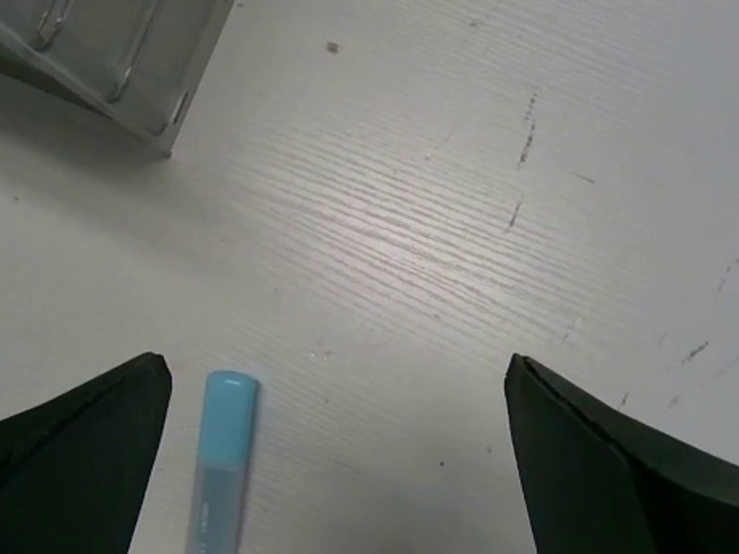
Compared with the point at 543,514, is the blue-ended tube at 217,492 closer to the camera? No.
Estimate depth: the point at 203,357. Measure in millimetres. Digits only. 318
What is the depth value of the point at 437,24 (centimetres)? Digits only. 33
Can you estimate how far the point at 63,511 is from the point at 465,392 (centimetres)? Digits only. 23
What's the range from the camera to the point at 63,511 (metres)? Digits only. 0.10
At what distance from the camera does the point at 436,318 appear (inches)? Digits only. 12
